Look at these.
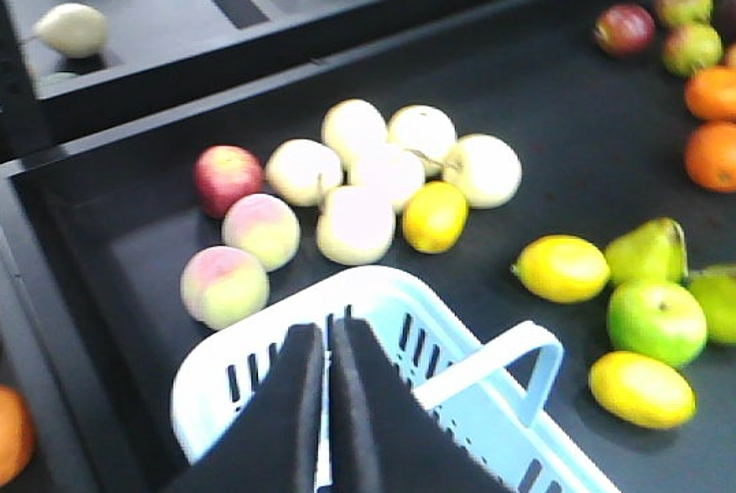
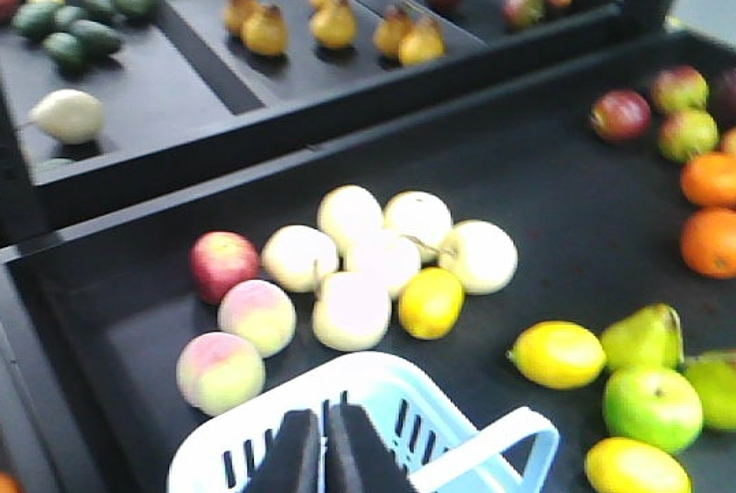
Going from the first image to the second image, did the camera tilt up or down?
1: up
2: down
1: up
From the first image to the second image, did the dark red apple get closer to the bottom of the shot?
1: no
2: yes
2: yes
